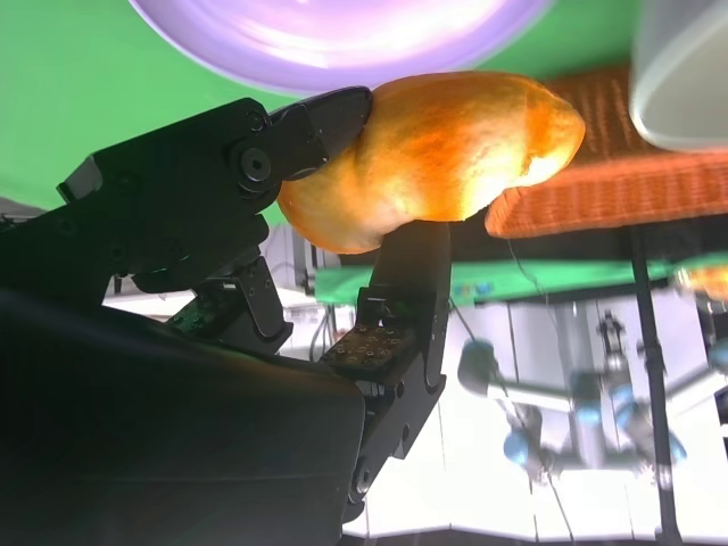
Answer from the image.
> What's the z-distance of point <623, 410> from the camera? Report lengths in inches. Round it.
61in
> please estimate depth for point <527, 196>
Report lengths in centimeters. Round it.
45cm
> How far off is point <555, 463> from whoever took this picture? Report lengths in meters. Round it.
1.59m
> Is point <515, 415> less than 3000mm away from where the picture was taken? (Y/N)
Y
